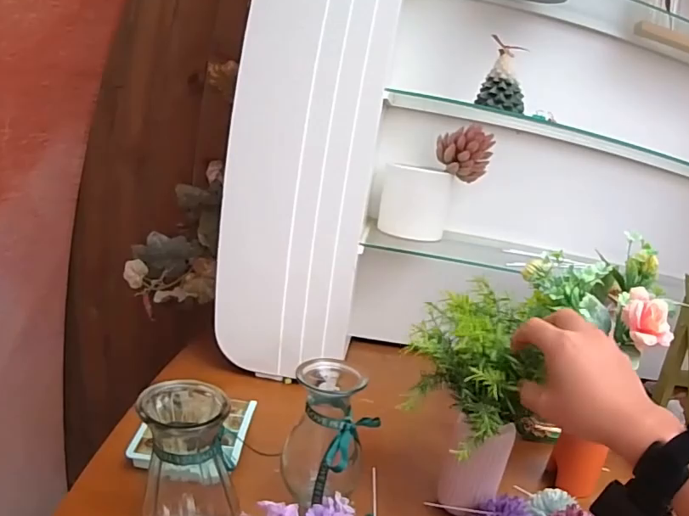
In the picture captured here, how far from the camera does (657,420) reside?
286mm

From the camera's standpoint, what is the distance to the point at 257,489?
53.2 cm

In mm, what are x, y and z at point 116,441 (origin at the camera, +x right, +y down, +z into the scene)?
(-258, 193, 514)

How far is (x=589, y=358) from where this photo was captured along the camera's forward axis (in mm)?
340

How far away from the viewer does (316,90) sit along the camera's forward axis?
625 millimetres

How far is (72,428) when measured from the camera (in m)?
1.036

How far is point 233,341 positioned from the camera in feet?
2.368

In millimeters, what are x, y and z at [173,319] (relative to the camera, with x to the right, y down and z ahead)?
(-328, 110, 957)

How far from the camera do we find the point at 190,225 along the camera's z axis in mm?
844

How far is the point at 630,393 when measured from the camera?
0.312m

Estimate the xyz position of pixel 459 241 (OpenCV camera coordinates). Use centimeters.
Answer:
(16.8, -2.6, 75.6)

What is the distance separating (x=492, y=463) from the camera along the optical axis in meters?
0.471
